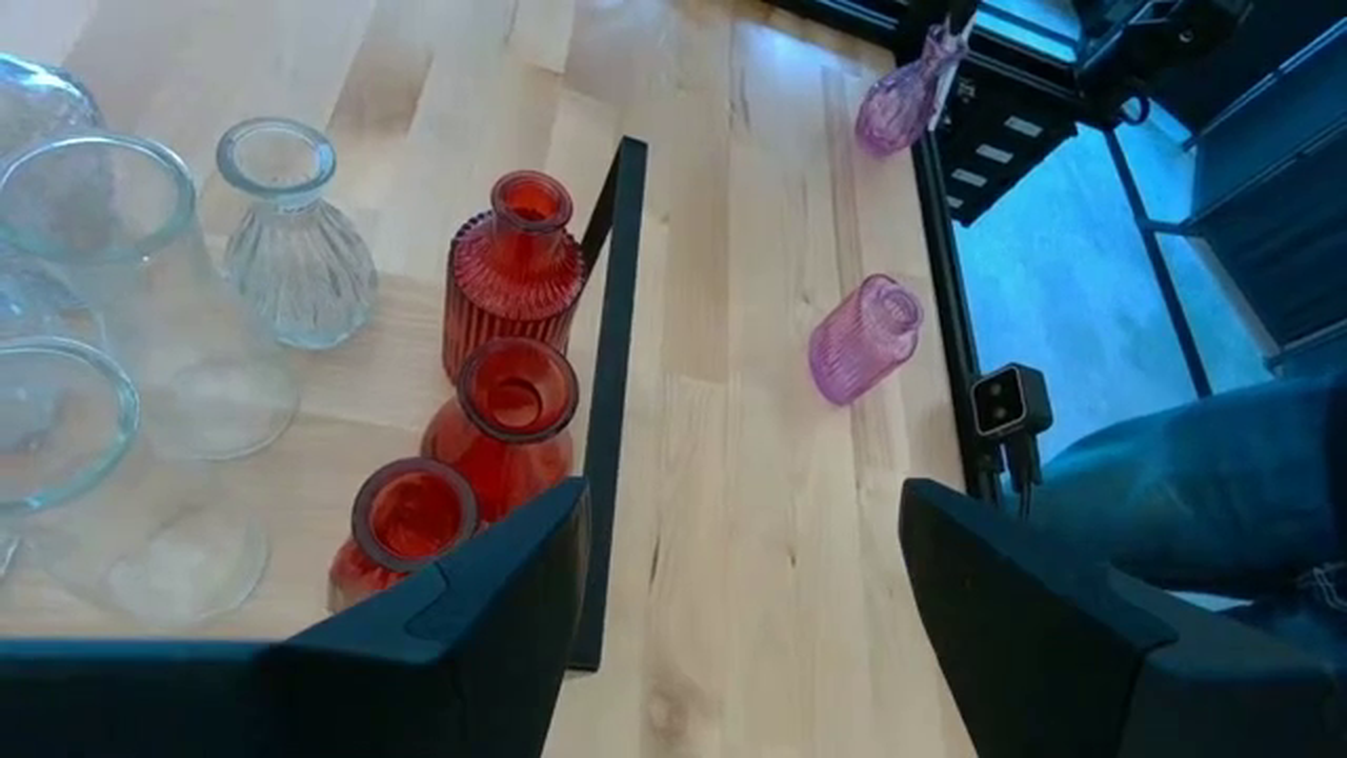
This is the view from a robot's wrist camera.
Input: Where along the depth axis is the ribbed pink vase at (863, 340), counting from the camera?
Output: around 0.434 metres
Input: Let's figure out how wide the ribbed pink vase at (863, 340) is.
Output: around 0.058 metres
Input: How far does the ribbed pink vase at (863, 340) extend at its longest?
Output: around 0.088 metres
